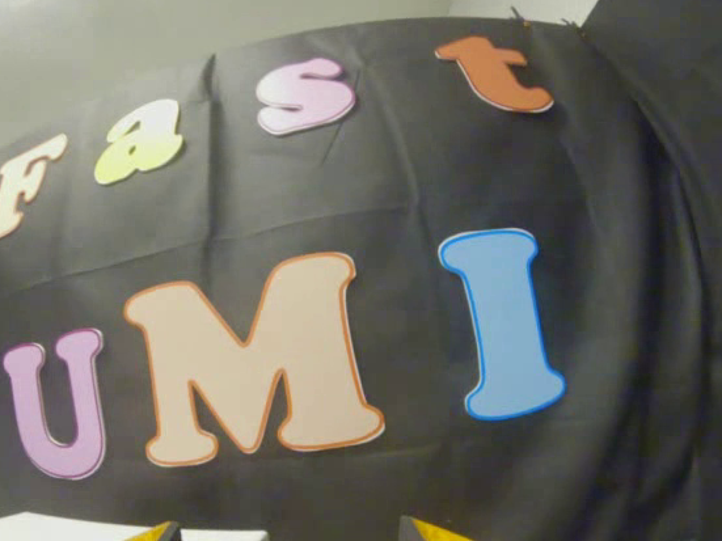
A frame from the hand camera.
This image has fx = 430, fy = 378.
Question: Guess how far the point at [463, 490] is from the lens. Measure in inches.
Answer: 20.1 in.

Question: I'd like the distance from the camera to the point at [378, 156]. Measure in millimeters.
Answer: 696 mm.

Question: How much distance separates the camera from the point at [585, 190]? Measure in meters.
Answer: 0.663 m.

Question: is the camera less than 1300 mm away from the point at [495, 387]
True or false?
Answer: True.

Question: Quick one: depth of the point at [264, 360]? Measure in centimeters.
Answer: 57.4 cm.

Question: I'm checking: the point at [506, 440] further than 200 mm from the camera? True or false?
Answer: True.

